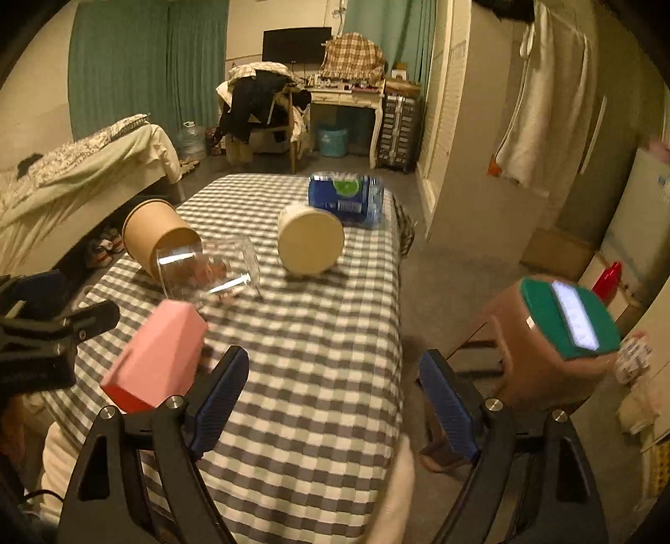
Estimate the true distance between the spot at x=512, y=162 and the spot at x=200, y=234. approx. 124.4 cm
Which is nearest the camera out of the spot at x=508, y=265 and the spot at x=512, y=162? the spot at x=512, y=162
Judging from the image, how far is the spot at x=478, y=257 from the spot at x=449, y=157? approx. 57.3 cm
